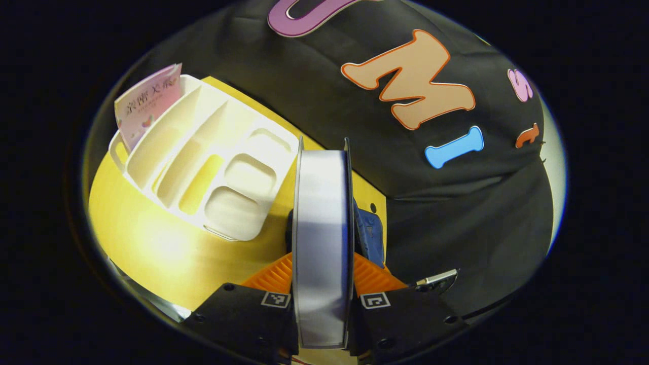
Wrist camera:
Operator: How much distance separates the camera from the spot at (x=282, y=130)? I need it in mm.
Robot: Approximately 297 millimetres.
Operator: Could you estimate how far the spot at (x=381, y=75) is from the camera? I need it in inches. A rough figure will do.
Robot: Maybe 12 inches.
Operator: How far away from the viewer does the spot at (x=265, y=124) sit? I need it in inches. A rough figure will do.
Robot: The depth is 11 inches.
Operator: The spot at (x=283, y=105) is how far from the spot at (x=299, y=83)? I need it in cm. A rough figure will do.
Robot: I'd say 13 centimetres.
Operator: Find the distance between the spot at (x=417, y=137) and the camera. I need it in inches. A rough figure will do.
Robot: 19 inches from the camera.
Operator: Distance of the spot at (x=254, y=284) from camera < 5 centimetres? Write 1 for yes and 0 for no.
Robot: 0
